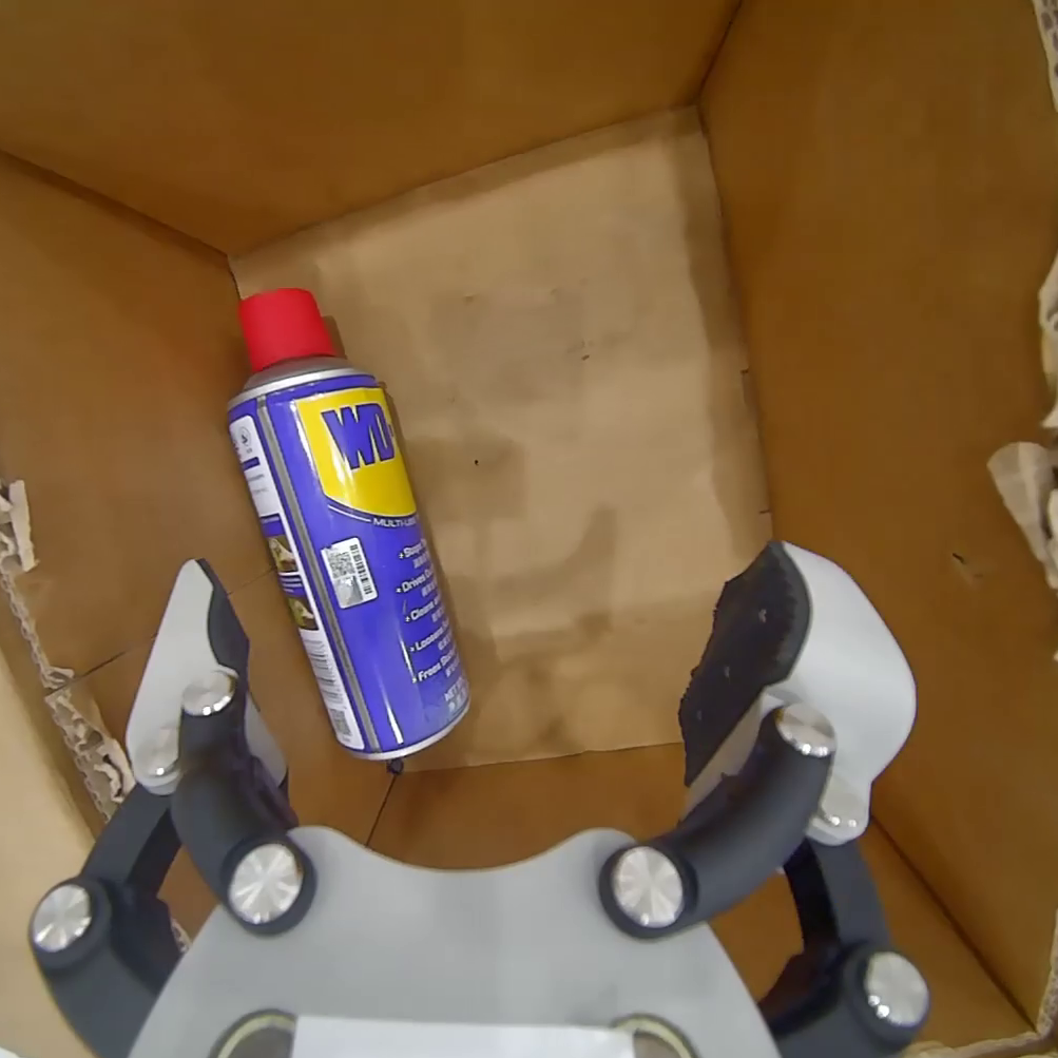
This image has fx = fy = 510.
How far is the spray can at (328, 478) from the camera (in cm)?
20.8
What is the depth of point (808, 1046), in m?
0.053
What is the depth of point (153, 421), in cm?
16.4
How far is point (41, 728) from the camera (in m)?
0.118
